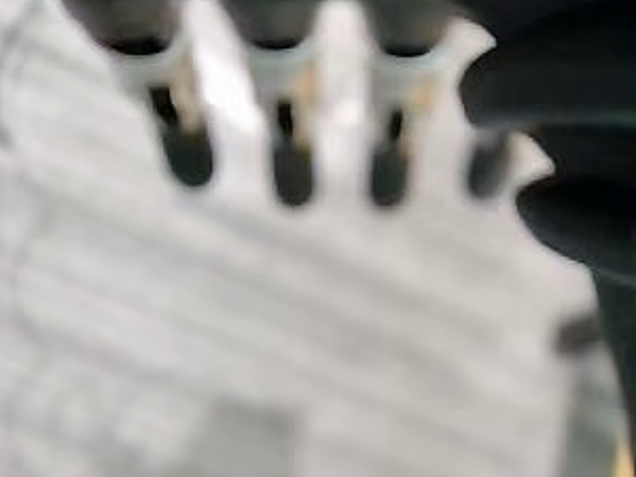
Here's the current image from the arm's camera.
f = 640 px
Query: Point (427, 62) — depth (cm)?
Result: 13.2 cm
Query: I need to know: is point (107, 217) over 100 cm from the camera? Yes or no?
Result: no
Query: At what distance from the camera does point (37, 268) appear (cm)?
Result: 61.4 cm
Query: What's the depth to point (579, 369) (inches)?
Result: 30.4 in
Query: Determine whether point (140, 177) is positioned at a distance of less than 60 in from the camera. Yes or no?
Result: yes
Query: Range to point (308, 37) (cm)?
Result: 12.3 cm
